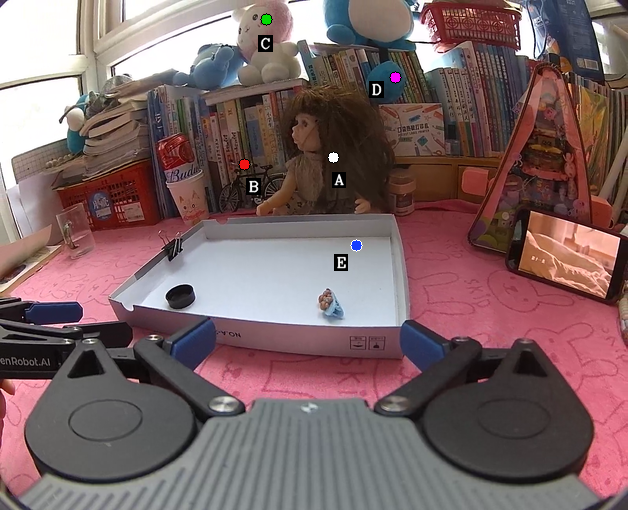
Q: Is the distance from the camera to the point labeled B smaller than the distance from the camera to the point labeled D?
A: No.
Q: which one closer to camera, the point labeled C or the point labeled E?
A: point labeled E
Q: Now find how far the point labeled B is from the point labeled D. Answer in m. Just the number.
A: 0.35
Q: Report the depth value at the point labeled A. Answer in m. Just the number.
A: 0.41
